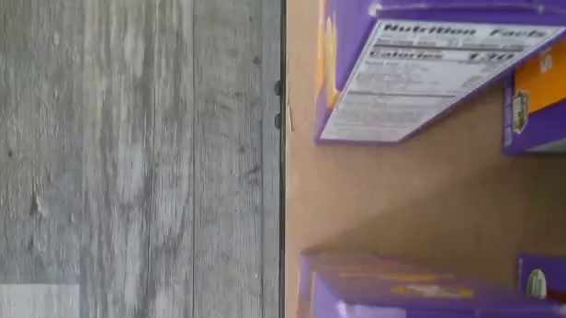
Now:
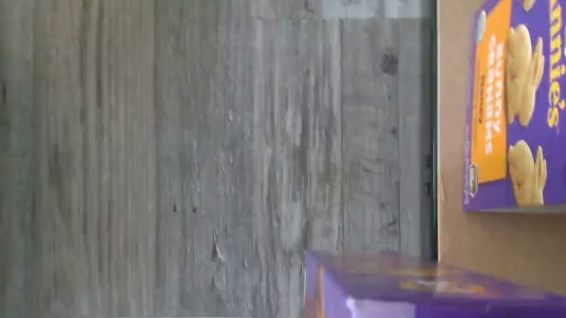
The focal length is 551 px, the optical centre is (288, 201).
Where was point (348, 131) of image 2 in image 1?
[201, 60]
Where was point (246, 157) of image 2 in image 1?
[75, 89]
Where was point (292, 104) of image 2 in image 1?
[133, 25]
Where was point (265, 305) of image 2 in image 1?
[96, 269]
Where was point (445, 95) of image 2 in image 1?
[294, 1]
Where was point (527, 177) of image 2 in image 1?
[330, 61]
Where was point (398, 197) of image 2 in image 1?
[260, 139]
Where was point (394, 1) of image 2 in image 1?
out of view
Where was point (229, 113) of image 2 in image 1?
[54, 36]
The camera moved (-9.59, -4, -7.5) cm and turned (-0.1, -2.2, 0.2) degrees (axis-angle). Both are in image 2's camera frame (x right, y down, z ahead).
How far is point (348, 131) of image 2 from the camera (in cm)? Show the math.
Match in image 1: (201, 60)
Lens distortion: small
Without the rotation = (201, 60) rotated by (0.1, 2.2, -0.2) degrees = (222, 60)
Shift in x = 222 − 348 = -126 px
Pixels from centre = 222 − 288 = -66 px
Depth = (focal length × move right − pixels from centre × move ahead) ÷ shift = (551 × (-9.59) − (-66) × (-7.5)) ÷ (-126) = (-5284.09 − 495) ÷ (-126) = -5779.09 ÷ (-126) = 45.9 cm
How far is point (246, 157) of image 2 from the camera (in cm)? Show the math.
Match in image 1: (75, 89)
Lens distortion: small
Without the rotation = (75, 89) rotated by (0.1, 2.2, -0.2) degrees = (99, 90)
Shift in x = 99 − 246 = -147 px
Pixels from centre = 99 − 288 = -189 px
Depth = (focal length × move right − pixels from centre × move ahead) ÷ shift = (551 × (-9.59) − (-189) × (-7.5)) ÷ (-147) = (-5284.09 − 1417.5) ÷ (-147) = -6701.59 ÷ (-147) = 45.6 cm
